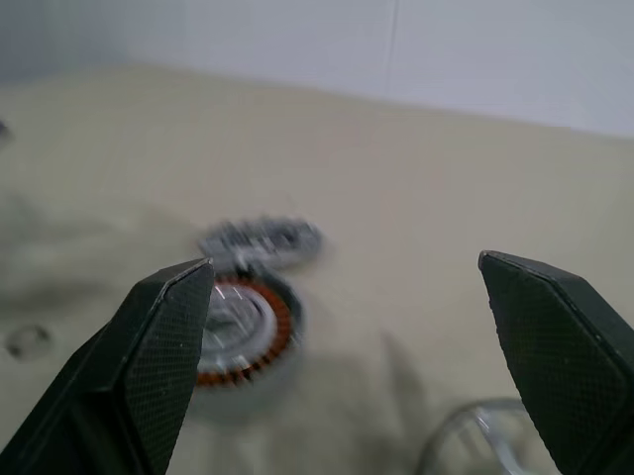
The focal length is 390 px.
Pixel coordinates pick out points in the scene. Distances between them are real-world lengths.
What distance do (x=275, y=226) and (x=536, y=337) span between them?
0.248 m

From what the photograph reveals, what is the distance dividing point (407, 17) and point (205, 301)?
607mm

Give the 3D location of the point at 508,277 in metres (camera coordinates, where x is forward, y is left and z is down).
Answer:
(0.087, -0.044, 0.009)

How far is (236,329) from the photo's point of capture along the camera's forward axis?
0.679 ft

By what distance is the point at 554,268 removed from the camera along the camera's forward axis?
81 millimetres

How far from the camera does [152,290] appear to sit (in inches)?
2.90

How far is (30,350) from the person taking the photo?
0.727 feet

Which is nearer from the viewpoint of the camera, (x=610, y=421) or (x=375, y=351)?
(x=610, y=421)

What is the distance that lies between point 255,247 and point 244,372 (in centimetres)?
11.2

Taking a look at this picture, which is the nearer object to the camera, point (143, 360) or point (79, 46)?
point (143, 360)

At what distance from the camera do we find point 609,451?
6.0cm

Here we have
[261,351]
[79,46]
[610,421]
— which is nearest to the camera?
[610,421]

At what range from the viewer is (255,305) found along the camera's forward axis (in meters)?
0.220

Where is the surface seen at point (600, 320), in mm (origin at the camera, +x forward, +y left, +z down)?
(64, -48, 14)

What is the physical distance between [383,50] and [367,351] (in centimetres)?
53.1

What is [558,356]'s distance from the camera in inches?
2.75

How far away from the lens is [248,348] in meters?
0.198

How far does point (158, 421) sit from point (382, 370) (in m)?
0.167

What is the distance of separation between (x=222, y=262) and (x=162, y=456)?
0.628 feet

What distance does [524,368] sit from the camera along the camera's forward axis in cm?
8.1

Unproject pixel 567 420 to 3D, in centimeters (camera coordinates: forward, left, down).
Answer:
(6.8, -4.5, 3.2)

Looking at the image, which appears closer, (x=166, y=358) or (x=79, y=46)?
(x=166, y=358)

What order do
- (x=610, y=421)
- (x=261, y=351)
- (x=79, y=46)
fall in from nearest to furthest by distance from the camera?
(x=610, y=421) → (x=261, y=351) → (x=79, y=46)
